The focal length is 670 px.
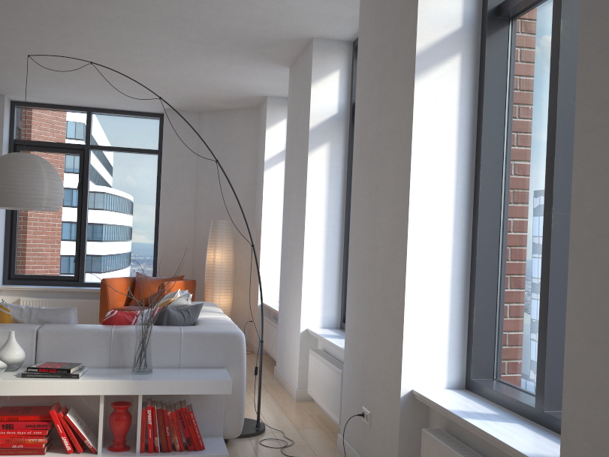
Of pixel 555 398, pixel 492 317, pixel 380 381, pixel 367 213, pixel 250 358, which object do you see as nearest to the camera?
pixel 555 398

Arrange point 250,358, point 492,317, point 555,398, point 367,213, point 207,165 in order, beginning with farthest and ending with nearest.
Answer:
point 207,165 > point 250,358 > point 367,213 > point 492,317 > point 555,398

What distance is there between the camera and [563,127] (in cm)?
267

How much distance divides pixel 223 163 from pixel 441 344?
584 centimetres

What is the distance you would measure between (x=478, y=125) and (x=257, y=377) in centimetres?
382

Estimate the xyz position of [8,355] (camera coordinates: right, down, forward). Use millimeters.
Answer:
(-1642, 705, 3692)

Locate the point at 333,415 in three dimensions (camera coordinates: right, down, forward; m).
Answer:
(0.19, 1.28, 4.52)

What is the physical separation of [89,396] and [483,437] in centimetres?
240

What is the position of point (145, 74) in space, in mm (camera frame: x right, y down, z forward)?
(-1668, -1612, 7038)

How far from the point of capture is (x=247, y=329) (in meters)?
8.34

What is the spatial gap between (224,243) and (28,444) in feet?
15.1

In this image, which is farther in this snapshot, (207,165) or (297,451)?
(207,165)

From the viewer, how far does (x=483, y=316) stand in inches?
128

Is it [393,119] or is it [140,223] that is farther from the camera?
[140,223]

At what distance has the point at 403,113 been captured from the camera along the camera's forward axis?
338cm

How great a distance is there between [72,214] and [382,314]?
6.55 metres

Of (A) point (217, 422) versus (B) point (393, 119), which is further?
(A) point (217, 422)

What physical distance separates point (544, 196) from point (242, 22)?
3.14 meters

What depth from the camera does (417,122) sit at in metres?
3.26

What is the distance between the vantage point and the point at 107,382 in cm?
361

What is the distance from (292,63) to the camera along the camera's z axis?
634 cm

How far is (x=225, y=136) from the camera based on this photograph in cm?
867

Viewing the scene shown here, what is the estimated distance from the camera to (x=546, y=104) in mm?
2963
